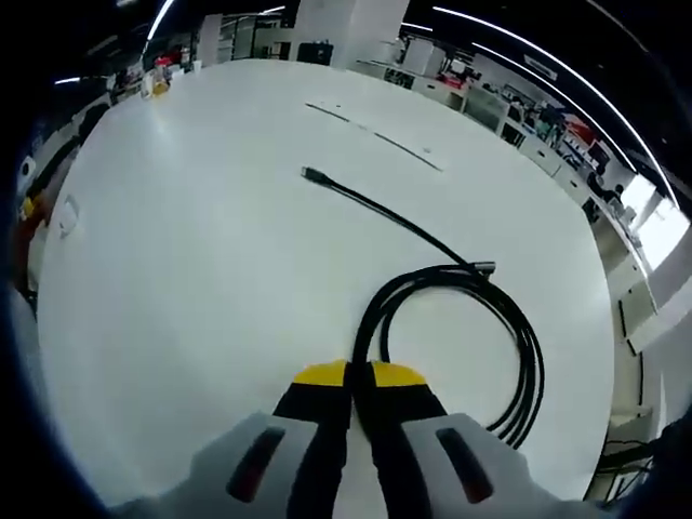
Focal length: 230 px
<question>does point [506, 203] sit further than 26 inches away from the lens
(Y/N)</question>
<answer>N</answer>
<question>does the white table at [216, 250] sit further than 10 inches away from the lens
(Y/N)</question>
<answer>N</answer>
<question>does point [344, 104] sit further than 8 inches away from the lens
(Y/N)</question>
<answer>Y</answer>
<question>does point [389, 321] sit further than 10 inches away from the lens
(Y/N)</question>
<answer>N</answer>
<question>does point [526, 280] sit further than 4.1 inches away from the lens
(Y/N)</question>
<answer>Y</answer>
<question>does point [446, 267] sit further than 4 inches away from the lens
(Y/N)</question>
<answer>Y</answer>
